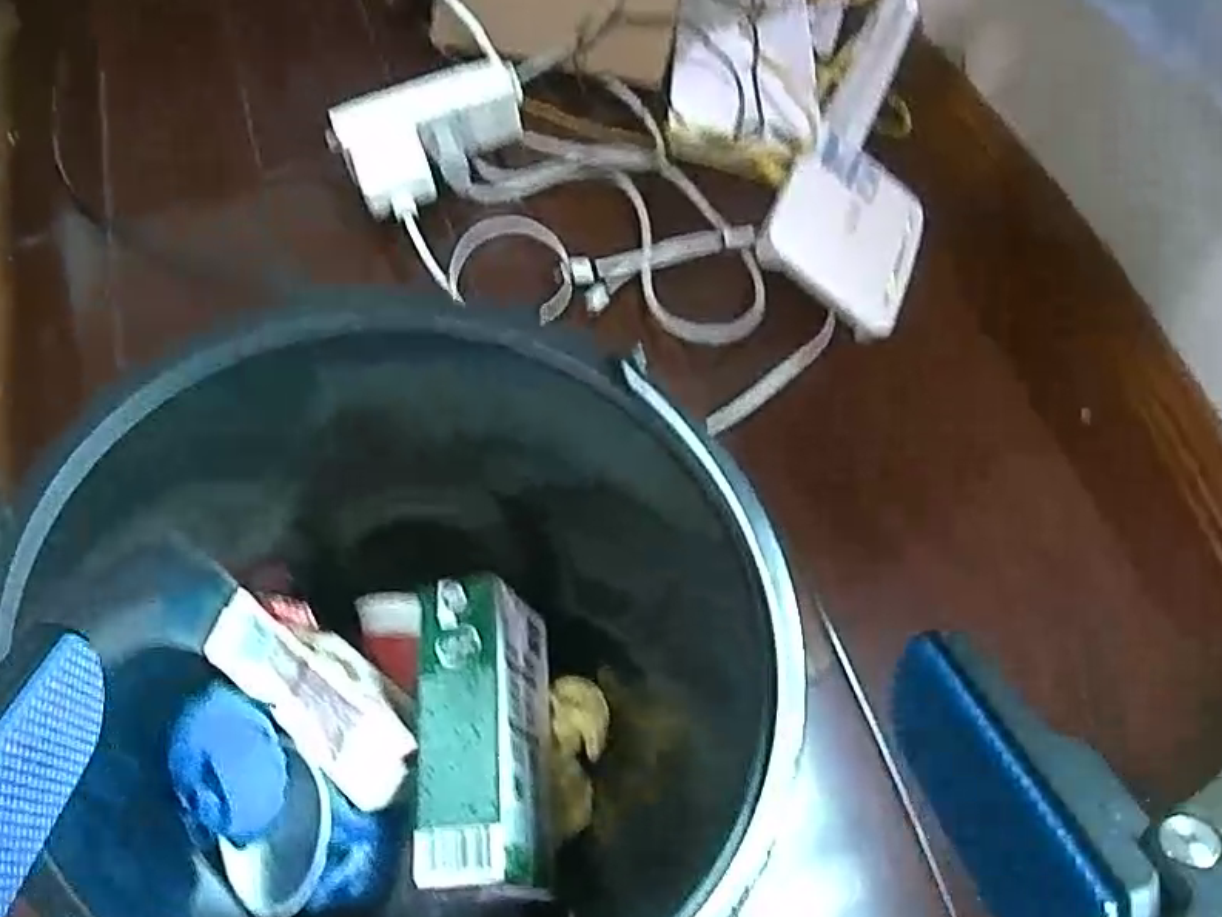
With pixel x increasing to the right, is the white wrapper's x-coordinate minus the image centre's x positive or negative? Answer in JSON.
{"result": "negative"}

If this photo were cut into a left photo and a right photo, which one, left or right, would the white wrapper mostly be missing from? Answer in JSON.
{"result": "right"}

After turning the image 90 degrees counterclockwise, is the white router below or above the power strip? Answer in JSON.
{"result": "above"}

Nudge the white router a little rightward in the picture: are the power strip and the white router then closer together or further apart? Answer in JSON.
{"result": "further apart"}

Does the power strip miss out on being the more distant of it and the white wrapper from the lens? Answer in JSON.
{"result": "no"}

